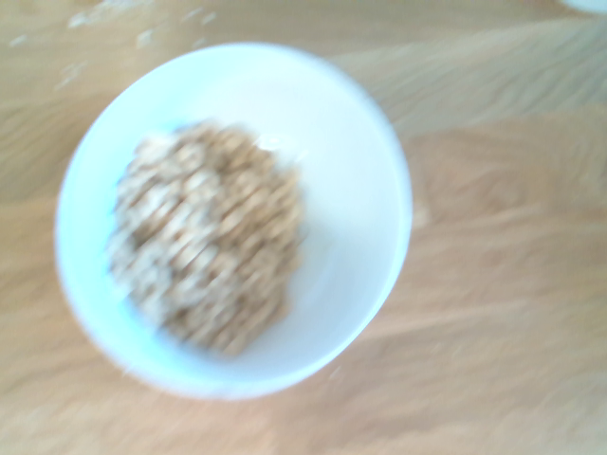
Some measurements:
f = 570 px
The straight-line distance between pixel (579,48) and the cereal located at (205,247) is 233 mm.
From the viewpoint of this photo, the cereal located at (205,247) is 268 mm away.
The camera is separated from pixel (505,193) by 308 mm.
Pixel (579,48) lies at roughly 323 mm from the camera.
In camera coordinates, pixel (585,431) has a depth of 291 mm.
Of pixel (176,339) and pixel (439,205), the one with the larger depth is pixel (439,205).
